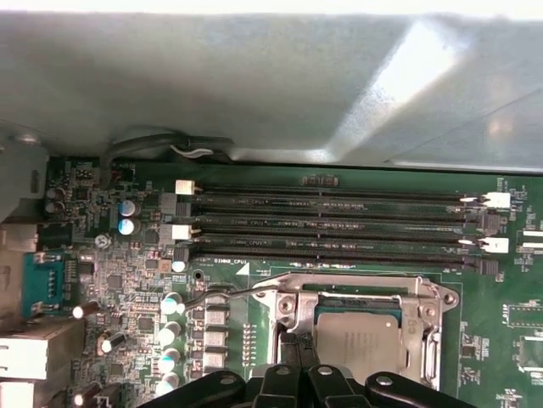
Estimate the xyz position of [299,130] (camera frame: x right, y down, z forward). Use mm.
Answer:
(10, -27, 118)

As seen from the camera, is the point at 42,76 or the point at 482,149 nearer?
the point at 42,76

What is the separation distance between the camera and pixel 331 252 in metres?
0.166

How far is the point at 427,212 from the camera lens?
0.165m

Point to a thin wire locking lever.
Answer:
(221,293)

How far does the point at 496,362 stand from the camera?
16.7cm

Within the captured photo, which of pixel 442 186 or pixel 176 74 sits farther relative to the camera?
pixel 442 186

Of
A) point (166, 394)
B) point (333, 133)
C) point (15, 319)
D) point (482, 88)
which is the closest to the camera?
point (482, 88)

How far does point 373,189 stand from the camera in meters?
0.167

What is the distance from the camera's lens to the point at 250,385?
0.107 meters

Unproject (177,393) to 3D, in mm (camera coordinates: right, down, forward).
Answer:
(-26, 53, 95)

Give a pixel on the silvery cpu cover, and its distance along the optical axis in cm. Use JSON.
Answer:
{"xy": [424, 314], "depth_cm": 16.1}

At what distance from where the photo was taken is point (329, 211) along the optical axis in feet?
0.548

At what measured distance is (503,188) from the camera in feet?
0.549

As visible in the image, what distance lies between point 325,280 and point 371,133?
0.084 meters

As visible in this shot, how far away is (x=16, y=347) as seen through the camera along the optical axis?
142mm

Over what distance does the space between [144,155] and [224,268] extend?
6.8 centimetres

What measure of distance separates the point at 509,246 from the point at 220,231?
146 mm
